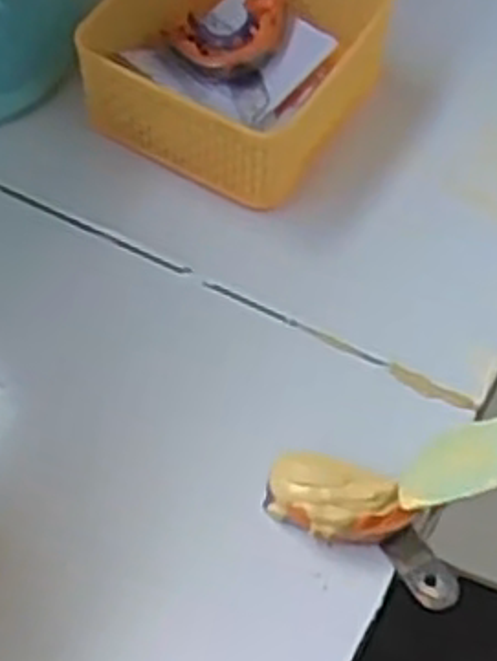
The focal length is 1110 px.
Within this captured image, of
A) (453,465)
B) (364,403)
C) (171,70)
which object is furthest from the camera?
(171,70)

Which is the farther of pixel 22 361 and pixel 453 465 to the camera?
pixel 22 361

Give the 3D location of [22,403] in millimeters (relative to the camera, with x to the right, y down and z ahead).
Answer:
(-114, 37, 552)

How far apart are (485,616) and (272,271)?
34.09 inches

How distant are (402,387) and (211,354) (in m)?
0.098

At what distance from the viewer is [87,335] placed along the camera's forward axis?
574mm

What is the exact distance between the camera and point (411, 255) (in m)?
0.596

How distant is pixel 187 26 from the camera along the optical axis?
641 mm

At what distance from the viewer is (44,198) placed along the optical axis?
2.004 feet

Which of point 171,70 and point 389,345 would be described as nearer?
point 389,345

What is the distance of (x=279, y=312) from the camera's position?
0.574m

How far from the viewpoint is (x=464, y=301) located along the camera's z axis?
0.576 meters

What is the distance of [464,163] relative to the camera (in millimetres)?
634

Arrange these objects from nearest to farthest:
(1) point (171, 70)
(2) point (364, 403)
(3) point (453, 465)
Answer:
(3) point (453, 465) < (2) point (364, 403) < (1) point (171, 70)

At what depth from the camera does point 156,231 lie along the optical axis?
597 millimetres

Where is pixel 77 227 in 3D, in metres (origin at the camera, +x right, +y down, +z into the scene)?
(-0.093, -0.056, 0.602)

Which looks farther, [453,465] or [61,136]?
[61,136]

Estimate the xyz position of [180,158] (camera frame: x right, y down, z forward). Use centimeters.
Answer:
(-3.7, -9.2, 59.9)

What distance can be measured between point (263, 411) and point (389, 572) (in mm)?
105

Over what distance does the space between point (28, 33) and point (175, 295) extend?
6.44 inches

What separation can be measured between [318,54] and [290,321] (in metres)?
0.157

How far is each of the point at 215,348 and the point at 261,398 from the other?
36 mm

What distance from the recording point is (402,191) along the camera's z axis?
621 mm
